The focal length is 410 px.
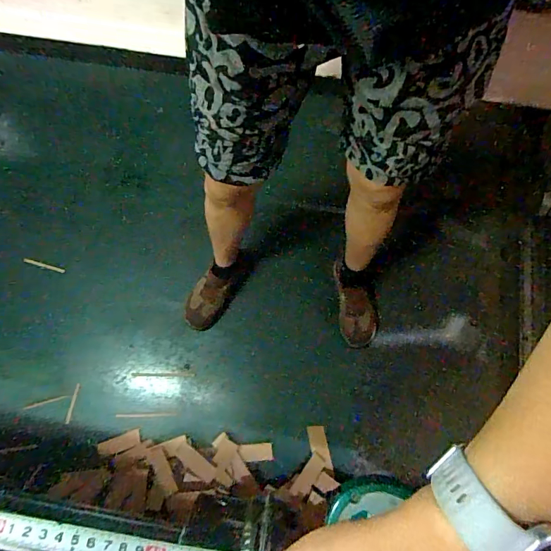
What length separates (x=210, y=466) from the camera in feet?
3.297

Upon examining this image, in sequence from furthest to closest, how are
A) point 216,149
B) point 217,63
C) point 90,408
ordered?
1. point 90,408
2. point 216,149
3. point 217,63

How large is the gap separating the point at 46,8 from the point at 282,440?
1.167 metres

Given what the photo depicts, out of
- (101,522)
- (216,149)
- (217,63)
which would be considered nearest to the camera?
(217,63)

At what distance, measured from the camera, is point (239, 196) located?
2.676 ft

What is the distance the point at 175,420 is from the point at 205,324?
0.853 feet

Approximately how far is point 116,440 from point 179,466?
17.8 centimetres

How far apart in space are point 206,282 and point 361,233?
438 mm

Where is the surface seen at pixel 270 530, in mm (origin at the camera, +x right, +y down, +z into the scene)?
(-12, 590, 942)

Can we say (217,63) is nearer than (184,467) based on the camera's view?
Yes

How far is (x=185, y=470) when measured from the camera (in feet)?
3.274

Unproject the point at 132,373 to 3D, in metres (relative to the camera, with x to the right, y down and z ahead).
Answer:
(-0.384, 0.263, 1.095)

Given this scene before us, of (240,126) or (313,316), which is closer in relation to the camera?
(240,126)

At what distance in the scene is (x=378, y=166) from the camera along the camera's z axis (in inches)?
25.36

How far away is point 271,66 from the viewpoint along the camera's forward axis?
48.1 centimetres

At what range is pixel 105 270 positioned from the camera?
3.379 feet

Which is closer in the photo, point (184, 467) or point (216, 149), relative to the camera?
point (216, 149)

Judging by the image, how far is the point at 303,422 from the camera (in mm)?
1071

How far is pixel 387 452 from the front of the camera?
39.10 inches

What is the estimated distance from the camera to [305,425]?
1.067 meters

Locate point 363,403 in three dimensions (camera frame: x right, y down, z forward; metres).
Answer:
(0.230, 0.333, 1.061)

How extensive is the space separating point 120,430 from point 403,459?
0.709 m

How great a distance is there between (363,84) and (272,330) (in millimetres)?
741
